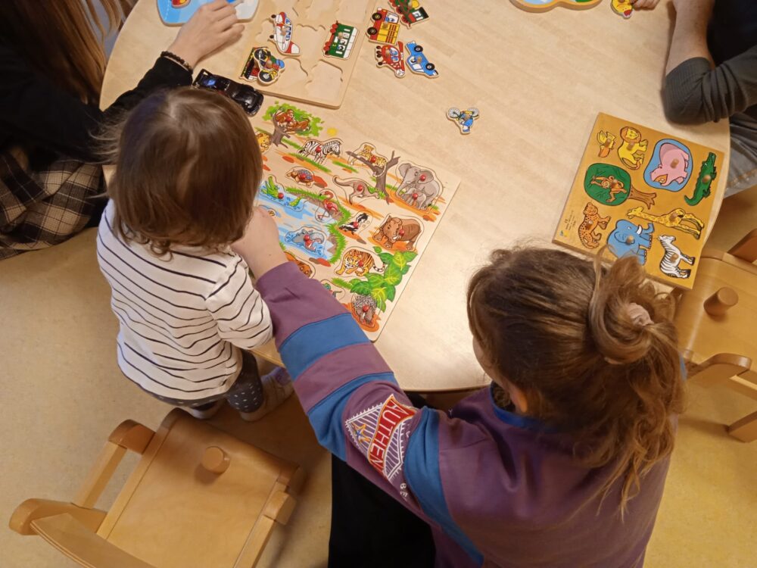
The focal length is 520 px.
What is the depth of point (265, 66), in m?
0.938
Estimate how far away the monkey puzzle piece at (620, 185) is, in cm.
85.7
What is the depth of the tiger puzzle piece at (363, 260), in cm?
79.8
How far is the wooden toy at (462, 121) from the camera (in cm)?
90.3
